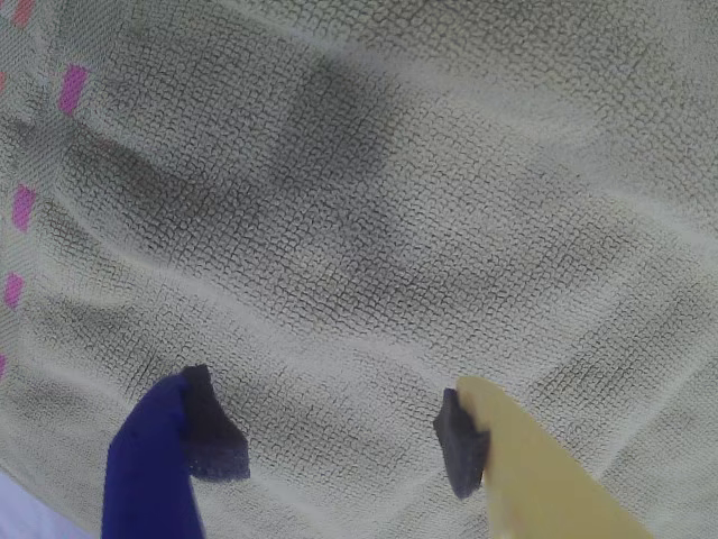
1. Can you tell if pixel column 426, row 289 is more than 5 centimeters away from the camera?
yes
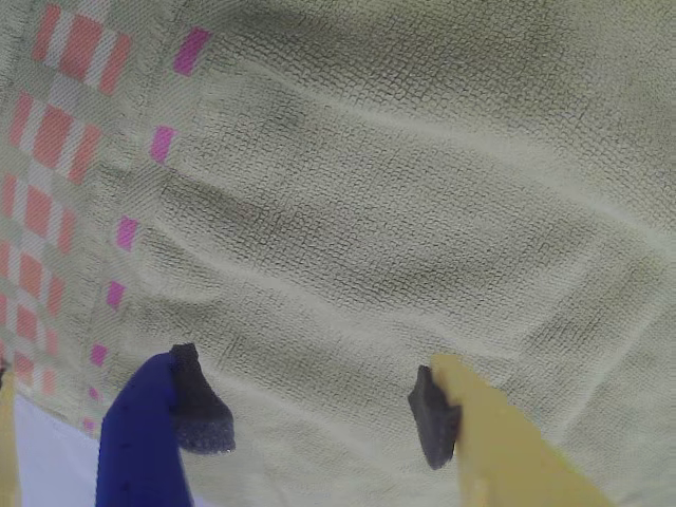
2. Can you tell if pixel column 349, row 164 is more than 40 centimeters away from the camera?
no
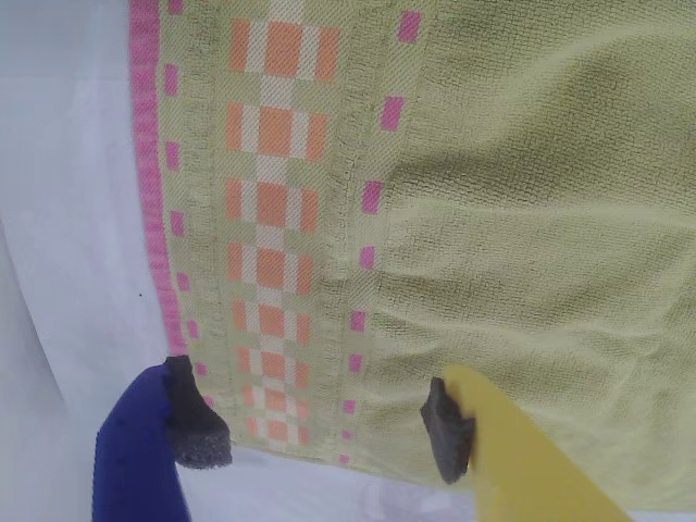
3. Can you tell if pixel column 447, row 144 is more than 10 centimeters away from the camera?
yes
